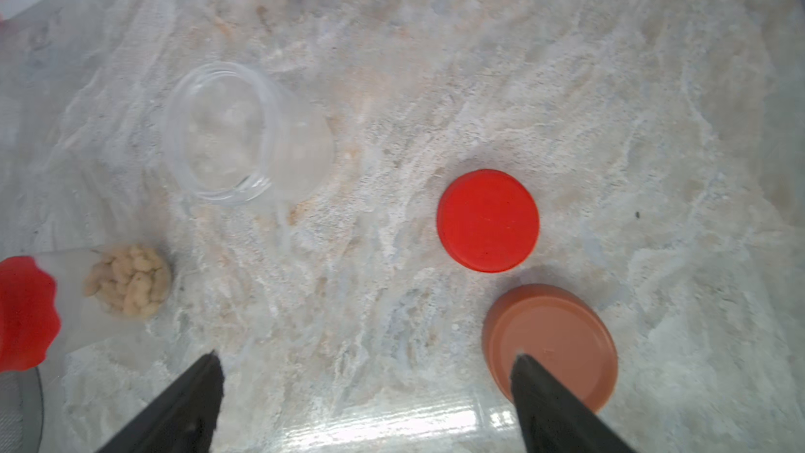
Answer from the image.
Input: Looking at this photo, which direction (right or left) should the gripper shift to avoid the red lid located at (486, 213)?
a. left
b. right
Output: a. left
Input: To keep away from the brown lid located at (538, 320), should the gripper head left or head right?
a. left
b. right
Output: a. left
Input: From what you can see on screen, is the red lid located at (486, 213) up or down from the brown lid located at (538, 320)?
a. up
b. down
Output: a. up
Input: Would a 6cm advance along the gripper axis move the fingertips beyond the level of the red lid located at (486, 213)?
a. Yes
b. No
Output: b. No
